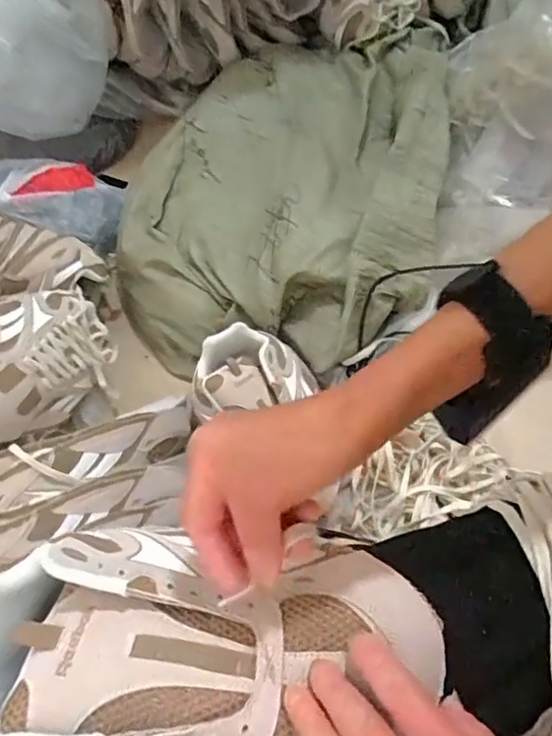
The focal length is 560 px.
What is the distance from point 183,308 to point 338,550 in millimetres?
522

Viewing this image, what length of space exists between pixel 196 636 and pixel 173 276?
580 millimetres

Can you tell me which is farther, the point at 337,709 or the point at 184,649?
the point at 184,649

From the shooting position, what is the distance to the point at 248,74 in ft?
3.00

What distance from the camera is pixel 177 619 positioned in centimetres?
29.3

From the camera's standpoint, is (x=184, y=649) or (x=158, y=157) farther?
(x=158, y=157)

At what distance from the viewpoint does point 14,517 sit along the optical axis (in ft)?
1.88

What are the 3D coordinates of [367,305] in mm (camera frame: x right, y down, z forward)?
(122, -85, 740)

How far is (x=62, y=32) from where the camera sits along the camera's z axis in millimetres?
842

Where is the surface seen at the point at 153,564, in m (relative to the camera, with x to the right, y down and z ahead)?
(-0.066, 0.105, 0.312)

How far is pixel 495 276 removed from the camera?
0.812ft

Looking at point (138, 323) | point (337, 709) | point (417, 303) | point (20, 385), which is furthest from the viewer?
point (138, 323)

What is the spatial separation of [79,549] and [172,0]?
901mm

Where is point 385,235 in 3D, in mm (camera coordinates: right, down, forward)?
(150, -182, 754)

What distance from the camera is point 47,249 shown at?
0.76 meters

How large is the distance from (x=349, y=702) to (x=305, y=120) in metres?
0.81

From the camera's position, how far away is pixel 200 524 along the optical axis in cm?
27.0

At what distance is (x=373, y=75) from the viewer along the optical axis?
2.899 feet

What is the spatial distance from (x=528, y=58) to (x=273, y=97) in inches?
15.36

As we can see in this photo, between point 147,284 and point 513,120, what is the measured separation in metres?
0.58

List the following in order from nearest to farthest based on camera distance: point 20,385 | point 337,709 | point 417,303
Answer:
point 337,709 → point 20,385 → point 417,303

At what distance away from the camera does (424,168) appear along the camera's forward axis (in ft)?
2.52

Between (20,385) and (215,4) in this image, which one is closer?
(20,385)
